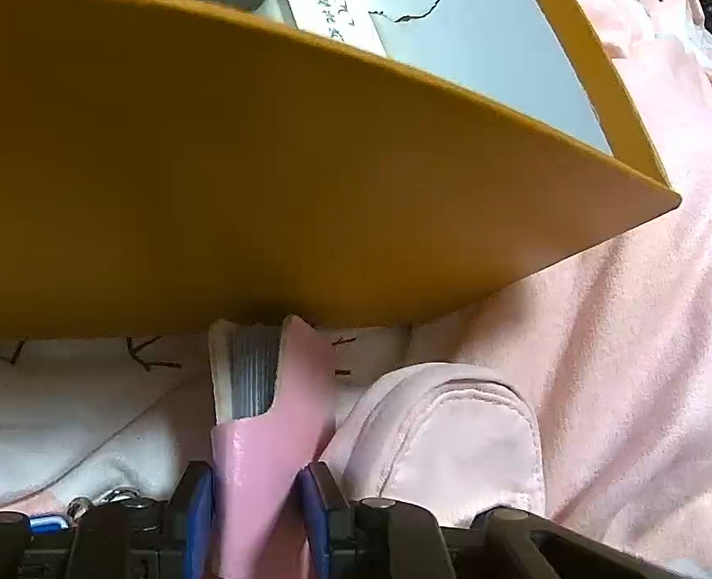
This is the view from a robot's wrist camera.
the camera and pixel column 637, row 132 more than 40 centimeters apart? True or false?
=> False
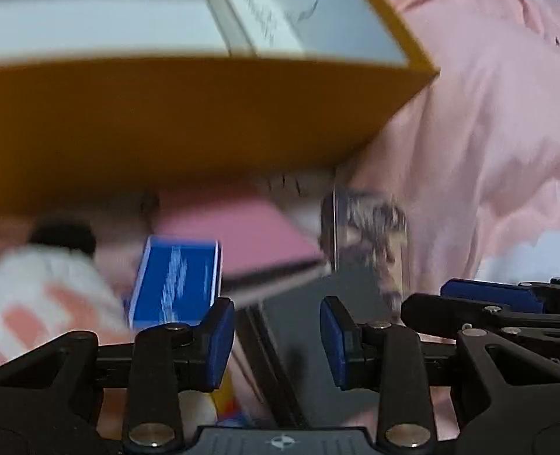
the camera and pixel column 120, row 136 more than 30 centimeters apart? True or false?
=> False
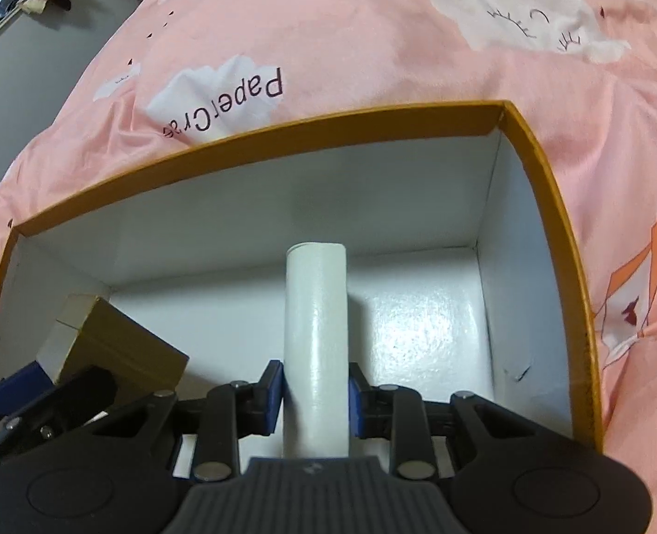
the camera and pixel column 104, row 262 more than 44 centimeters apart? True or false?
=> False
